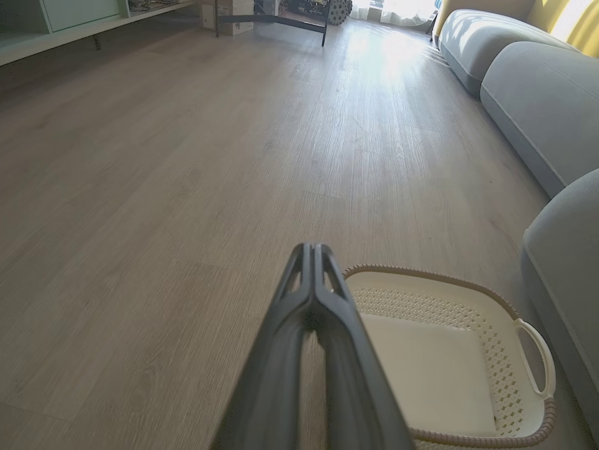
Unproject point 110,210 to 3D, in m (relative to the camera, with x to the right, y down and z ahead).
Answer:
(-0.452, -0.035, 0.750)

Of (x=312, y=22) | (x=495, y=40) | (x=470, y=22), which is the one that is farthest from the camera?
(x=312, y=22)

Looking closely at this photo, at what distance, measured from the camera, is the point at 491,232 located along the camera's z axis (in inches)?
32.60

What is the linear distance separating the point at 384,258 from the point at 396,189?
0.306m

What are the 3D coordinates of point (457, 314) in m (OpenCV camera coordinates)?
(0.267, 0.152, 0.503)

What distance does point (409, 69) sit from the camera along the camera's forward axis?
78.89 inches

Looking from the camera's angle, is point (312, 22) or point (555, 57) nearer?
point (555, 57)

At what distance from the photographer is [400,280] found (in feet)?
1.596

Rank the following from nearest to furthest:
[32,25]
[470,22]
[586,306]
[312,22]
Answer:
[586,306], [32,25], [470,22], [312,22]

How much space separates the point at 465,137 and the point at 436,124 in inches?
5.88

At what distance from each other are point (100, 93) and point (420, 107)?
1.418m

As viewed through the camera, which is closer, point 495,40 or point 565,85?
point 565,85

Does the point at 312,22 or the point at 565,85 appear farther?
the point at 312,22

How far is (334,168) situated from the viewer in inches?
38.70

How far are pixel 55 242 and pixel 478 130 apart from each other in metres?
1.598

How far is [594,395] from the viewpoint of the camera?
417 millimetres

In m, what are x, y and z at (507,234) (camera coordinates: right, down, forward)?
(0.595, 0.028, 0.828)

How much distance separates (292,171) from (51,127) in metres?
0.794

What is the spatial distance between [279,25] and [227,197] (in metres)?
2.317

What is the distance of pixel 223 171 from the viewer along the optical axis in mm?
909

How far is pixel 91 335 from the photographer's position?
528 mm

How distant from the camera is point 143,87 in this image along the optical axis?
50.71 inches

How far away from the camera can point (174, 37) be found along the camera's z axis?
1.891 m
